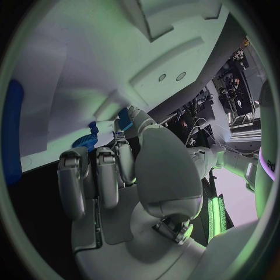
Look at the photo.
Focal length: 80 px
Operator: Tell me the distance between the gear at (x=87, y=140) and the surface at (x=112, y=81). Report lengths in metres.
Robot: 0.114 metres
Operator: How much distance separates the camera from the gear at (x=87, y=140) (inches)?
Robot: 5.6 inches
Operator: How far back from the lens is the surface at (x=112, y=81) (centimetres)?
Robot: 7.4 centimetres
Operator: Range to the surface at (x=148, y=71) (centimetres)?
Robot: 8.1 centimetres
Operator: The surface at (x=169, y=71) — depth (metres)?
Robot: 0.091 metres
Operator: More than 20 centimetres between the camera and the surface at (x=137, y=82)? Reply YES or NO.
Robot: NO
